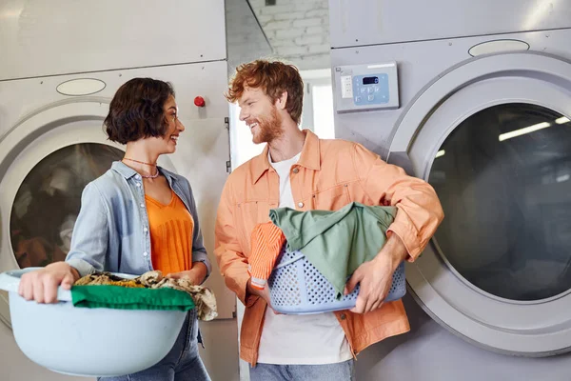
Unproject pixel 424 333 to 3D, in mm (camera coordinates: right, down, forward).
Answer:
(433, 445, 1705)

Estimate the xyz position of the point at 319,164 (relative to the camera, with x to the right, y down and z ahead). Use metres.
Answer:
(0.09, -0.07, 1.50)

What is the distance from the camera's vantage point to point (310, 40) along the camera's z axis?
345cm

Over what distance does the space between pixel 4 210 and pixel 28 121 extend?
0.34 metres

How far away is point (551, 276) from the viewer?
1.67 m

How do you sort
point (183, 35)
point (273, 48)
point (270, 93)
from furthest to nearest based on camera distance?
point (273, 48) > point (183, 35) > point (270, 93)

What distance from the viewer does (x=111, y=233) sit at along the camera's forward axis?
1336mm

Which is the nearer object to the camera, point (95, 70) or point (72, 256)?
point (72, 256)

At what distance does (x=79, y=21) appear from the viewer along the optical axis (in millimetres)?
2088

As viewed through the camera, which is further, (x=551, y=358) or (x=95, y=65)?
(x=95, y=65)

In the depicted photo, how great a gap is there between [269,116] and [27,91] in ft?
3.54

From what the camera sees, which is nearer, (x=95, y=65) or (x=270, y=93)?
(x=270, y=93)

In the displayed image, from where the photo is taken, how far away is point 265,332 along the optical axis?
1463mm

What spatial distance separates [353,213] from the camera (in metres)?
1.26

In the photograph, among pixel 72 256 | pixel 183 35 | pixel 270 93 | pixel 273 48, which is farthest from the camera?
pixel 273 48

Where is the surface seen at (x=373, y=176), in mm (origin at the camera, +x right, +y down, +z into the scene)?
(233, -36, 1451)

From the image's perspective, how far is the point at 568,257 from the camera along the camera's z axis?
1.67 metres

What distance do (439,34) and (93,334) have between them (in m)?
1.35

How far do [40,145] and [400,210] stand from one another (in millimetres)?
1397

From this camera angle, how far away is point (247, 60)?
2.37m

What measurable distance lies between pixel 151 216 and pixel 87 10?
1.09m

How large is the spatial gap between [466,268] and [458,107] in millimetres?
495

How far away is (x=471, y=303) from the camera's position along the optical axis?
1639mm
